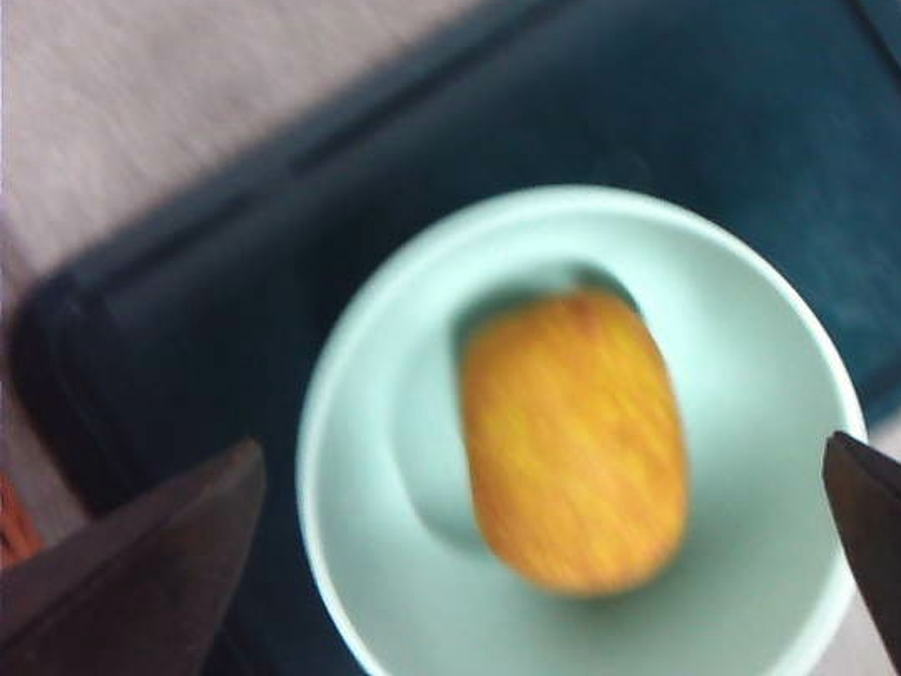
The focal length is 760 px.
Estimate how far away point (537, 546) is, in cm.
18.3
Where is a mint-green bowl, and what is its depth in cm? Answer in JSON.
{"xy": [759, 335], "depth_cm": 18.4}
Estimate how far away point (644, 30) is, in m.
0.231
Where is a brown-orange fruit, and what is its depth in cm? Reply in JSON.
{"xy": [574, 442], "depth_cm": 18.1}
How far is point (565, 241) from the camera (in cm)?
18.9
